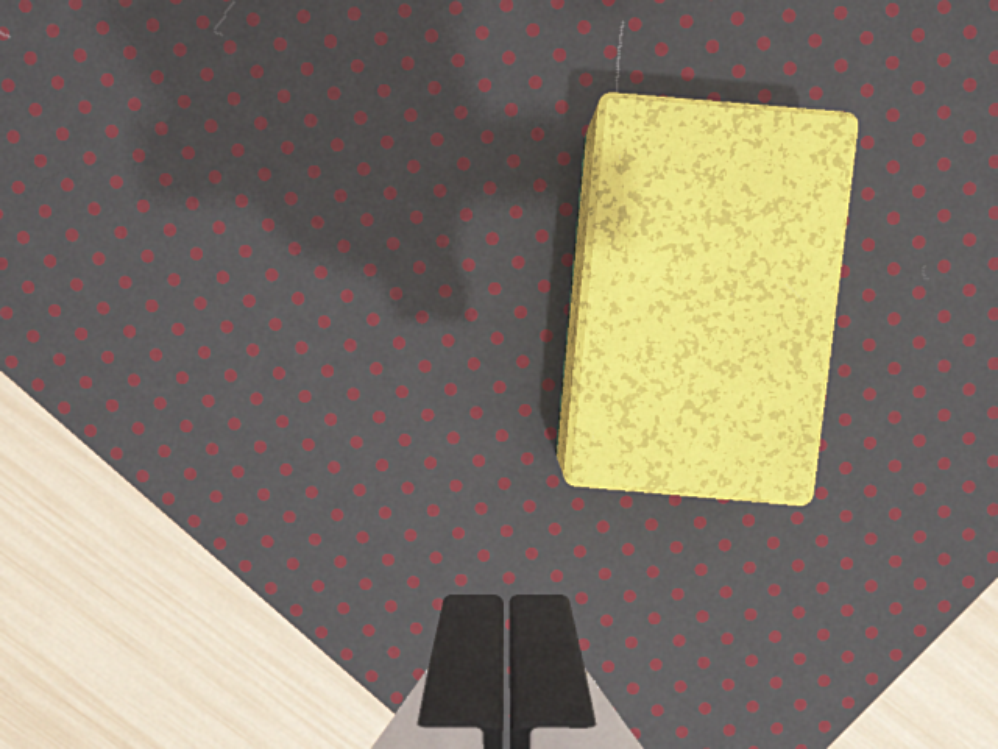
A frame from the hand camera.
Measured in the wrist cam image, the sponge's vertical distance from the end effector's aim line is 2.1 inches up.
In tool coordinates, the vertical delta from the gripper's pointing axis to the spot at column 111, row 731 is 3.7 inches down.
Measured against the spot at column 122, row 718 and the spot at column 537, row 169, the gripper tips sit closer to the spot at column 537, row 169.
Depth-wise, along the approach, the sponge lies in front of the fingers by 3.1 inches.
